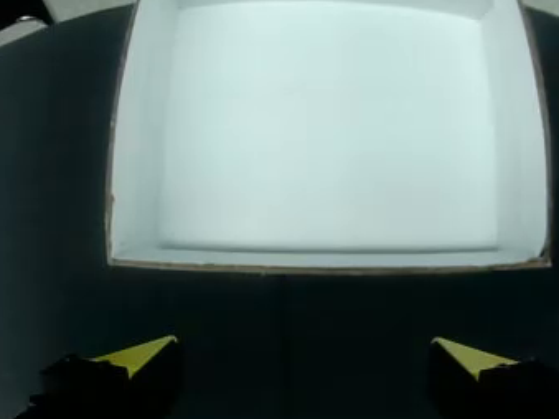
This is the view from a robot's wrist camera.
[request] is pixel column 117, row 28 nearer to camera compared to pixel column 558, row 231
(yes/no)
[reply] No
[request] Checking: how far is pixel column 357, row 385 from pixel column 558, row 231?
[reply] 0.304 meters
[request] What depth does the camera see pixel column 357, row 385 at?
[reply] 0.342 meters
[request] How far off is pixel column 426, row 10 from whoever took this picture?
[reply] 0.339 meters
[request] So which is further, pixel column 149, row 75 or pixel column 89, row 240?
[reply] Pixel column 89, row 240
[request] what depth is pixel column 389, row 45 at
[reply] 0.344 meters
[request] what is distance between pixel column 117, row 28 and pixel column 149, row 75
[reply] 0.144 meters
